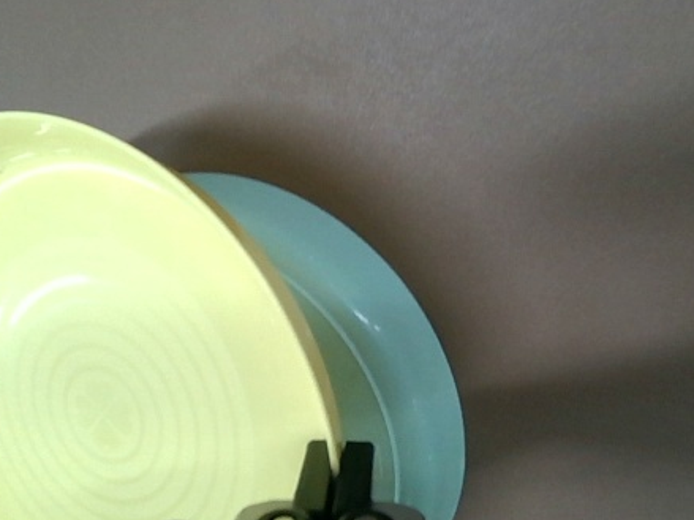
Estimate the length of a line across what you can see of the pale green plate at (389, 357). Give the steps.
True size ≈ 12.0 cm
Edges: (270, 185), (458, 505)
Size in pixels = √((458 − 270)² + (505 − 185)²) = 371 px
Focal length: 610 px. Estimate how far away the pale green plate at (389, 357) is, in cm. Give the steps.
Depth = focal length × true size ÷ size in pixels = 610 × 12.0 ÷ 371 = 19.7 cm
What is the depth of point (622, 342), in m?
0.176
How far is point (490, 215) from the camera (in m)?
0.179
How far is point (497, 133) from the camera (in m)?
0.173
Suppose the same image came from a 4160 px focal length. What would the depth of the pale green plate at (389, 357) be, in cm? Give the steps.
Depth = focal length × true size ÷ size in pixels = 4160 × 12.0 ÷ 371 = 134.6 cm
